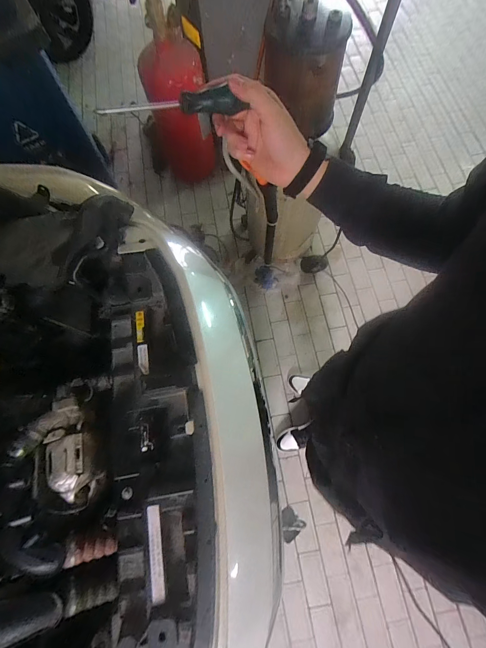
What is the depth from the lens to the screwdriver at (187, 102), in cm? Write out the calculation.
Edges: (99, 109), (245, 110)
Real span across the line of sight ≈ 17.2 cm
Span in pixels = √((245 − 99)² + (110 − 109)²) = 146 px
Focal length ≈ 290 px
Depth = focal length × real span / span in pixels = 290 × 17.2 / 146 = 34.2 cm
